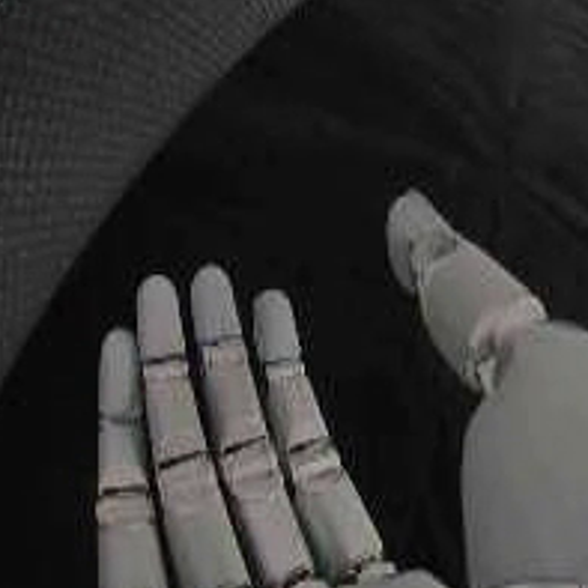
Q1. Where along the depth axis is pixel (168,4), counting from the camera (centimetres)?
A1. 23.3

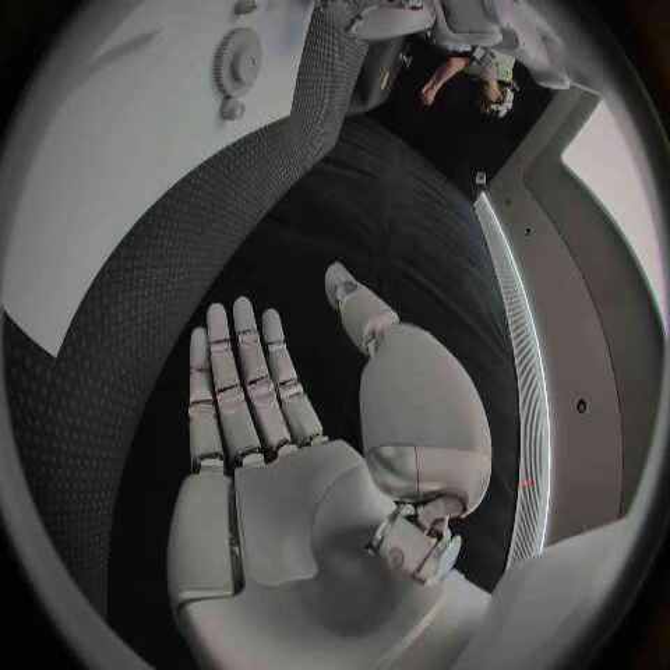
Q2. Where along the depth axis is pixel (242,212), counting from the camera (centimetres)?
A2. 25.3

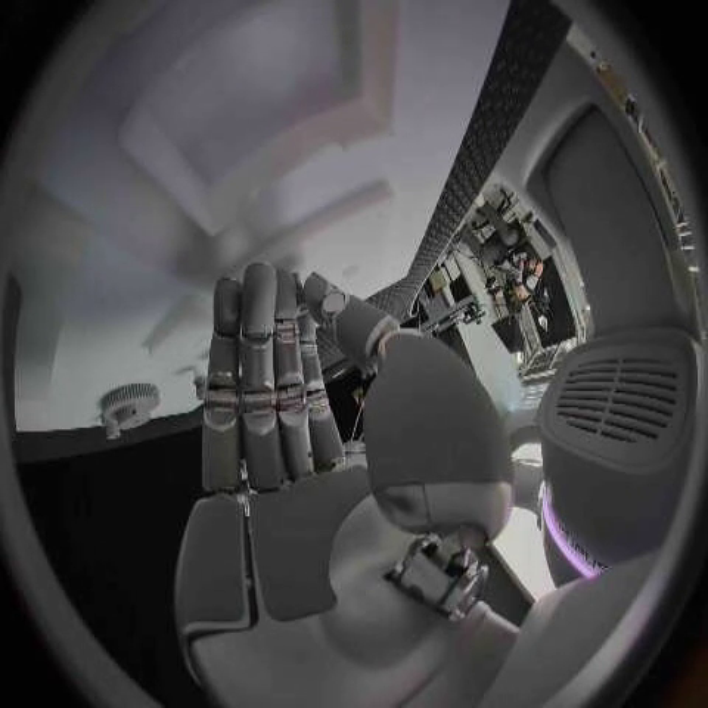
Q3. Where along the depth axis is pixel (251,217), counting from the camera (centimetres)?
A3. 7.3

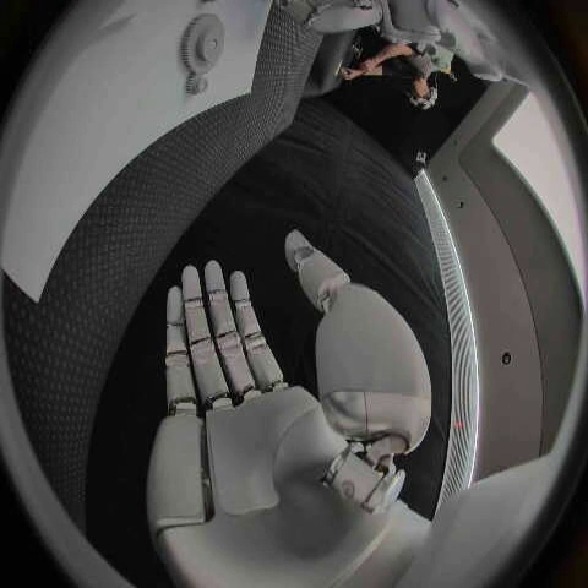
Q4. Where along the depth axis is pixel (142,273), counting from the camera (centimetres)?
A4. 17.9

